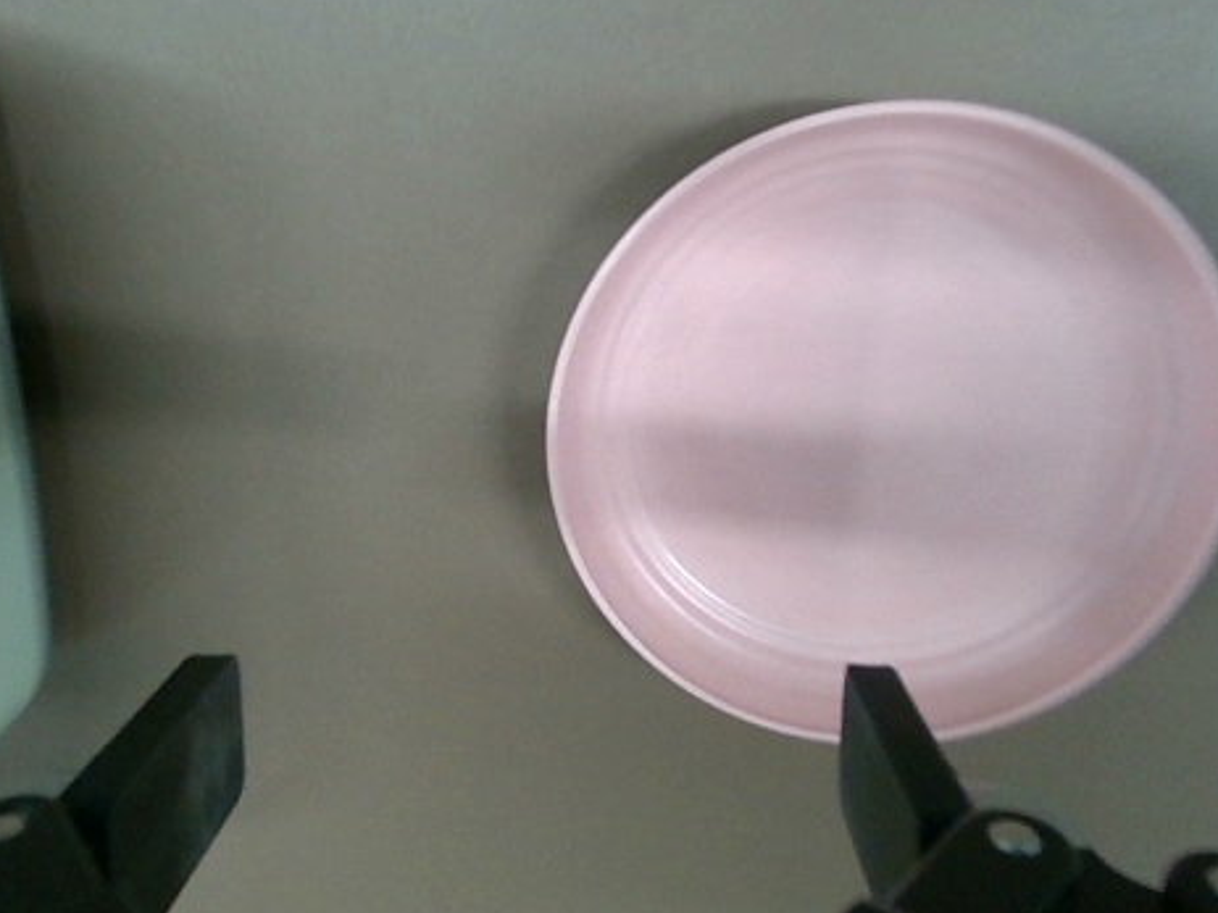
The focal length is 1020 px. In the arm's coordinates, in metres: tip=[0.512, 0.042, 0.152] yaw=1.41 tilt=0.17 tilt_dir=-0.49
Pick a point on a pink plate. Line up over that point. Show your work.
Pink plate: pixel (903, 417)
Spot straight below the gripper: (600, 417)
Error right in the picture ≈ 0.094 m
Error up in the picture ≈ -0.003 m
Picture right, in the arm's axes = (cos(yaw), sin(yaw)) = (cos(1.41), sin(1.41)) = (0.160, 0.987)
Picture up, in the arm's axes = (-sin(yaw), cos(yaw)) = (-0.987, 0.160)
Move = error right × picture right + error up × picture up = 0.094 × (0.160, 0.987) + (-0.003) × (-0.987, 0.160) = (0.018, 0.092) m
Goal = tip + move = (0.512, 0.042) + (0.018, 0.092) = (0.530, 0.134) m
Length of the move = √(0.018² + 0.092²) = 0.094 m
Lined up to begin with (within 0.02 m)? 0.094 ≥ 0.02, so no
